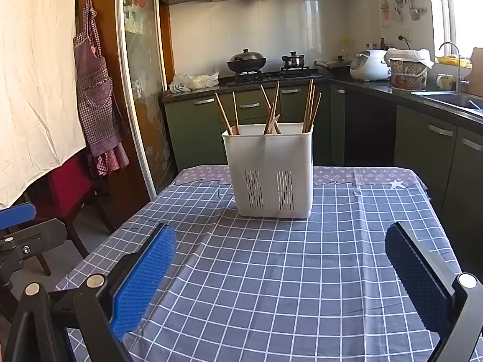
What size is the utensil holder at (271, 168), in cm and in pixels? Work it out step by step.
Real size: about 13.7 cm
Opposite edges: (230, 173), (312, 170)
Apparent size = sqrt((312 - 230)^2 + (173 - 170)^2) = 82 px
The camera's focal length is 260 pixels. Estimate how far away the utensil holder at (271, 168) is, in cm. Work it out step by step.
Distance from the camera = focal length * real size / apparent size = 260 * 13.7 / 82 = 43.4 cm
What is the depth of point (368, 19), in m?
1.935
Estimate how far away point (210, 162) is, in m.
2.000
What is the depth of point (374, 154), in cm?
141.2
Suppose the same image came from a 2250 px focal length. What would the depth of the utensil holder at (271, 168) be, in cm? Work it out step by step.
Distance from the camera = focal length * real size / apparent size = 2250 * 13.7 / 82 = 375.9 cm
